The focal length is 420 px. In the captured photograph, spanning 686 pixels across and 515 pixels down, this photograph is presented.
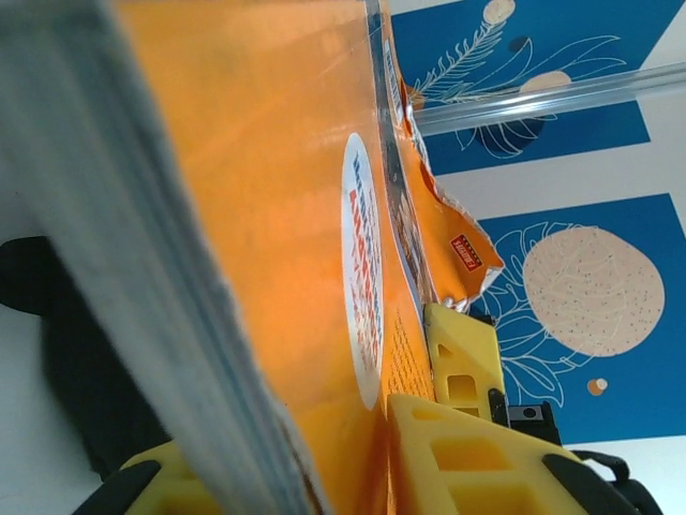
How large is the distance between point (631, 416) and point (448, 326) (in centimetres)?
71.4

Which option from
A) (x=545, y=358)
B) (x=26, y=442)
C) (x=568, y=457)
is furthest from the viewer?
(x=545, y=358)

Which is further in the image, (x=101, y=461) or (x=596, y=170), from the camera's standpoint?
(x=596, y=170)

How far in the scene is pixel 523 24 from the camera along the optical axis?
0.688m

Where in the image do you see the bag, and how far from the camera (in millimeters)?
[64, 366], 255 millimeters

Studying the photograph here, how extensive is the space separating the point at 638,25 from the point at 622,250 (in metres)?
0.384

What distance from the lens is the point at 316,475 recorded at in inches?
2.38

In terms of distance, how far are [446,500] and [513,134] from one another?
36.46 inches

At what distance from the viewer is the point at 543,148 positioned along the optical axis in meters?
0.846

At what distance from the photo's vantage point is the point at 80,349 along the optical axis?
255 mm

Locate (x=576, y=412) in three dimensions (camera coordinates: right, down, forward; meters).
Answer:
(0.390, 0.260, 0.699)

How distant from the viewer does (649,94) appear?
0.826 meters

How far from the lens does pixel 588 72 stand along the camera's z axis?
0.805m

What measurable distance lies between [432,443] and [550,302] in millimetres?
780

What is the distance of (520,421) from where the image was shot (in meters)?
0.207

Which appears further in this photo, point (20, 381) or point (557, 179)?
point (557, 179)

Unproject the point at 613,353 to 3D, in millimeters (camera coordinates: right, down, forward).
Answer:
(462, 165, 715)

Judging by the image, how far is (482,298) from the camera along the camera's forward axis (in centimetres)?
78.4
